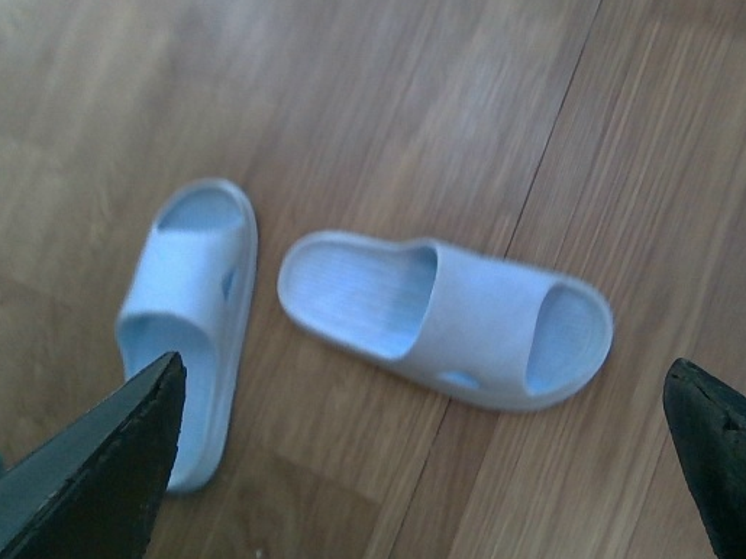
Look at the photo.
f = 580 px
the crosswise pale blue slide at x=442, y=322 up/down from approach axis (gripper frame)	Down by 173 mm.
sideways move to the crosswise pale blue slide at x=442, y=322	Right by 35 mm.
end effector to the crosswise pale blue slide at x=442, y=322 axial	238 mm.
